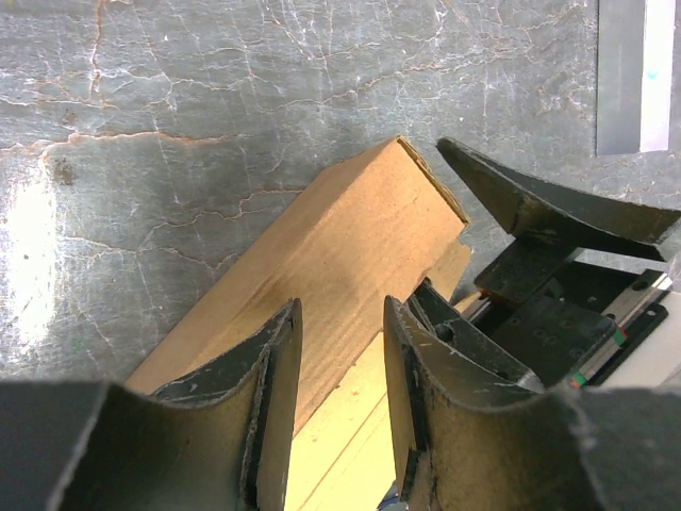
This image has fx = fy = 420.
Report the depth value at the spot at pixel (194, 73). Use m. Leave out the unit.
0.210
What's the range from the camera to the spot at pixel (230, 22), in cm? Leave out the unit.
21.4
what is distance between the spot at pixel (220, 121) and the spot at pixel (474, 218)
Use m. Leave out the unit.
0.192
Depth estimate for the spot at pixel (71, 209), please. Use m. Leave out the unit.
0.193
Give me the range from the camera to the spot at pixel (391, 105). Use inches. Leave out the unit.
10.5
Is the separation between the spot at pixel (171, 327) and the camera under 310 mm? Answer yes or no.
Yes
